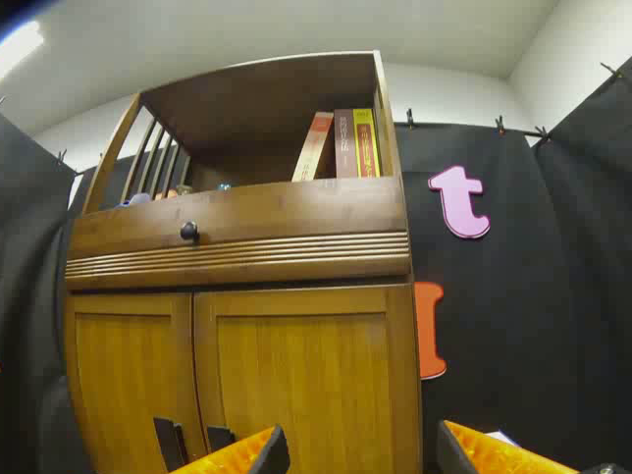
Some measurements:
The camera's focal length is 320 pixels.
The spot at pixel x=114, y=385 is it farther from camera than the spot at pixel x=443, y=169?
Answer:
No.
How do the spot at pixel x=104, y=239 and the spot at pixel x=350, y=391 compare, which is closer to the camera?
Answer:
The spot at pixel x=350, y=391.
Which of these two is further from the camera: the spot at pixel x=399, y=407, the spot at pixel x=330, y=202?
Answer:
The spot at pixel x=330, y=202.
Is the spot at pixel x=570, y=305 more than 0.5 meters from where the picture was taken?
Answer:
Yes.
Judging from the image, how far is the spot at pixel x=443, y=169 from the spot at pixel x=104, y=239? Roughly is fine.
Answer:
1.02 meters.
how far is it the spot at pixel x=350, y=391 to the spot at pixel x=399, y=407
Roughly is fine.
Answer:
0.06 meters.
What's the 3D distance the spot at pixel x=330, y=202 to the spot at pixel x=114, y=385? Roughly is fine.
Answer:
0.45 meters.
